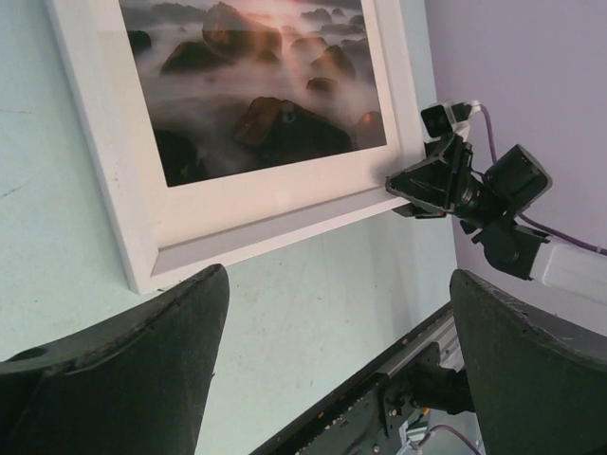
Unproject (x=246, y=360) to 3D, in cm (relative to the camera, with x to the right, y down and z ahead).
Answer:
(-5.4, 12.8, 39.6)

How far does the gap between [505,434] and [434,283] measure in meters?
0.675

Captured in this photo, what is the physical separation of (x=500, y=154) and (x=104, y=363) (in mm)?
844

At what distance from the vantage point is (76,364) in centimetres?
7.0

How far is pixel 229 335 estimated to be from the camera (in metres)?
0.384

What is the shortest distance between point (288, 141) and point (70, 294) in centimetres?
21.9

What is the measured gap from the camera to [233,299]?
389mm

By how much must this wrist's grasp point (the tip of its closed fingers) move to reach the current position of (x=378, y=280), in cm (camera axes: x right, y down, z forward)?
(9.8, 5.8, 43.8)

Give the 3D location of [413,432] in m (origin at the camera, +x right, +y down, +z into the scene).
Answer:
(0.172, 0.321, 0.619)

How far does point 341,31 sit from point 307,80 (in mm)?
78

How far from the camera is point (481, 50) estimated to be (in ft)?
2.557

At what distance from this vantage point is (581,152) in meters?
0.690

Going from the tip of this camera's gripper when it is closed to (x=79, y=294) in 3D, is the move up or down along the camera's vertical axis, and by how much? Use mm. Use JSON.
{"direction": "down", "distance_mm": 27}

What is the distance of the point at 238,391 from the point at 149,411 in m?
0.314

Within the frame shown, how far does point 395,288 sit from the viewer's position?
0.625m

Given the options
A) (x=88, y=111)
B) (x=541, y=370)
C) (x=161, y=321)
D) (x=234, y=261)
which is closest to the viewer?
(x=541, y=370)

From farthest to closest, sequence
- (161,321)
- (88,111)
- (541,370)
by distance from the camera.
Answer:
(88,111), (161,321), (541,370)

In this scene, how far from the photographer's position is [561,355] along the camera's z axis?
7.0 cm

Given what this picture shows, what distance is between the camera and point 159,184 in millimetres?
322

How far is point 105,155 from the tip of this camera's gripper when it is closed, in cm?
21.9

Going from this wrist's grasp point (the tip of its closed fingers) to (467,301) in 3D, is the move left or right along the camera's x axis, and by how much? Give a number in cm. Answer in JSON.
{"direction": "right", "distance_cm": 3.9}

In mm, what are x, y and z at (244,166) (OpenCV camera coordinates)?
(-51, -54, 367)

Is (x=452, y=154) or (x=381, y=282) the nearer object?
(x=452, y=154)

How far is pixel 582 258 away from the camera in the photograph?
17.47 inches

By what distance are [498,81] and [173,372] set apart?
0.845 meters

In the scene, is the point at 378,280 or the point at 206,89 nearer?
the point at 206,89

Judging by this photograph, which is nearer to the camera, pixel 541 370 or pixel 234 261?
pixel 541 370
